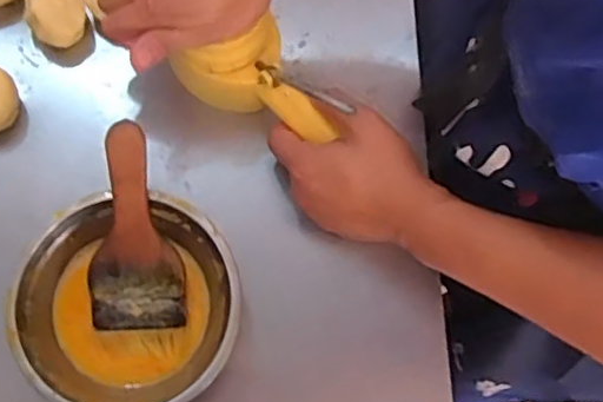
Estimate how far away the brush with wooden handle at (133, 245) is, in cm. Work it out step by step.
Edge pixels: (137, 124), (136, 331)
Real size ≈ 15.7 cm
Size in pixels = √((137 − 136)² + (331 − 124)²) = 207 px
Focal length ≈ 700 px
Depth = focal length × real size ÷ size in pixels = 700 × 15.7 ÷ 207 = 53.1 cm
